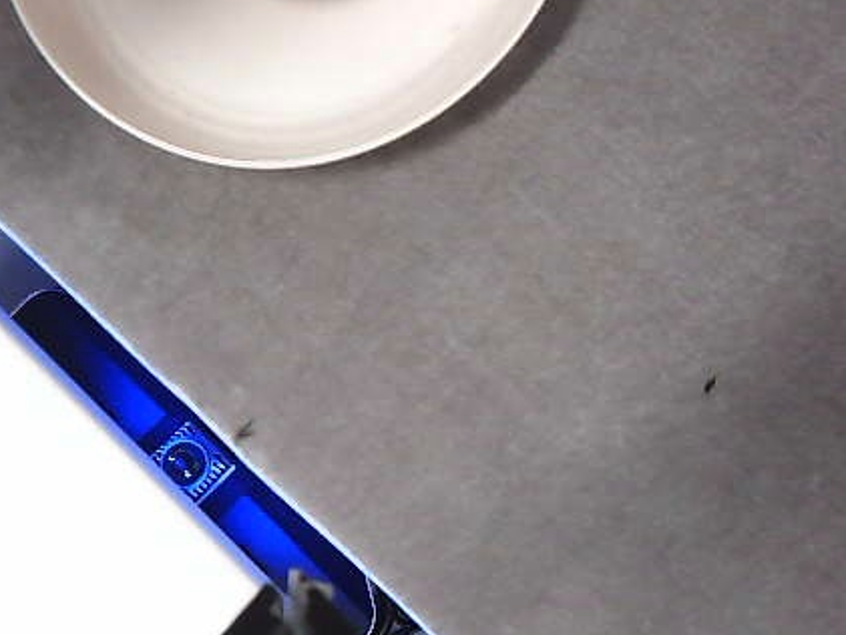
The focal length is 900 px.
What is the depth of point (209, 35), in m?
0.326
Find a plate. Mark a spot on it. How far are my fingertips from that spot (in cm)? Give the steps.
Where the fingertips would meet: at (298, 603), depth ≈ 13.4 cm
Plate: at (224, 69), depth ≈ 32.5 cm
Forward = object depth − fingertip depth = 32.5 − 13.4 = 19.1 cm
Right of the fingertips ≈ -2.7 cm
Down from the fingertips ≈ -15.5 cm
Total distance = √(forward² + right² + down²) = √(19.1² + (-2.7)² + (-15.5)²) = 24.7 cm
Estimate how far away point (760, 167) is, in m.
0.309
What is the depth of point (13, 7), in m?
0.338
